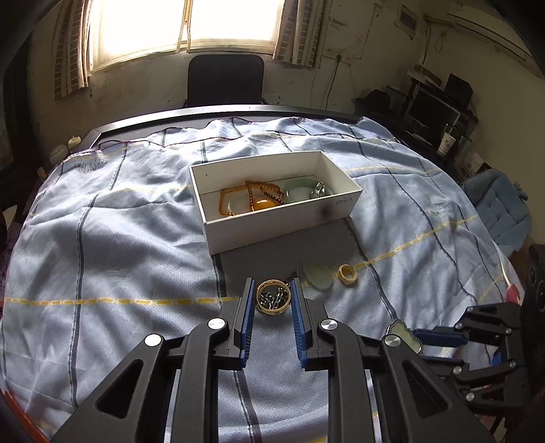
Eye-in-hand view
[request] Distance of pixel <392, 259> from the lens? Answer in inches.
[reply] 9 inches
[request] Distance of pixel <204, 275> from the lens? Answer in inches.
[reply] 7 inches
[request] Distance of pixel <229, 378> from the lens? Answer in inches.
[reply] 5 inches
[request] Distance of pixel <333, 78> from the lens? Answer in inches.
[reply] 44 inches
[request] Distance of pixel <378, 100> from the lens? Answer in inches.
[reply] 45 inches
[request] Distance of pixel <192, 162> from the lens? Answer in inches.
[reply] 10 inches
[request] Say the depth of pixel <414, 131>. Answer in inches.
[reply] 41 inches
